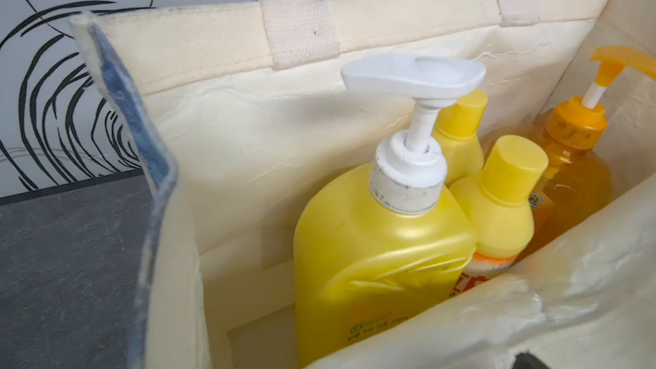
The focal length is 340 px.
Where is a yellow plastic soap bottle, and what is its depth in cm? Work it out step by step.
Position in the image: (383, 239)
Opposite edges: (305, 207), (464, 216)
Span in pixels = √((464 − 305)² + (216 − 207)²) = 159 px
Physical span ≈ 8.4 cm
Distance from the camera = focal length × physical span / span in pixels = 340 × 8.4 / 159 = 18.0 cm
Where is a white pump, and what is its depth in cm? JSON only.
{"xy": [435, 80], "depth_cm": 12.6}
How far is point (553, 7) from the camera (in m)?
0.241
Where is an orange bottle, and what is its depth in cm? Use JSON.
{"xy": [572, 191], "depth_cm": 25.5}
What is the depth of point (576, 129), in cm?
23.5
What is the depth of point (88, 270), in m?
0.363
